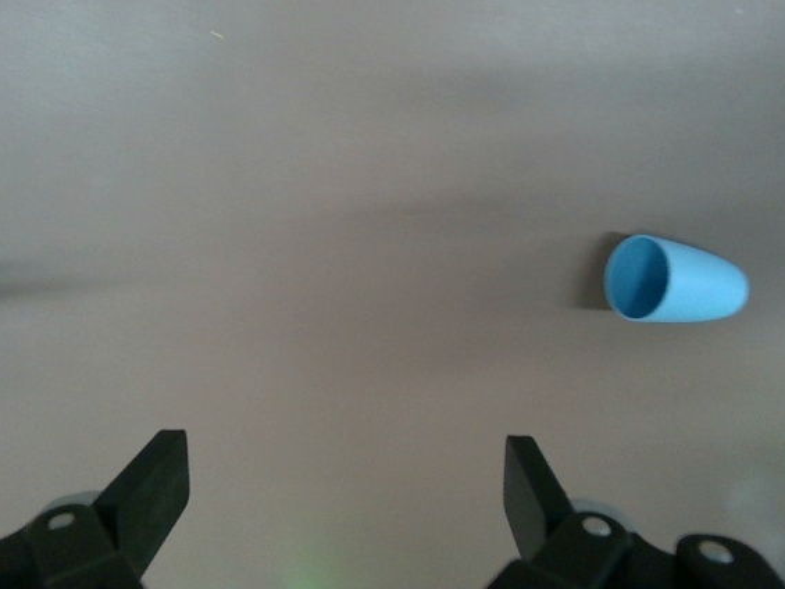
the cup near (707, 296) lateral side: right
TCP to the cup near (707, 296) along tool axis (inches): 12
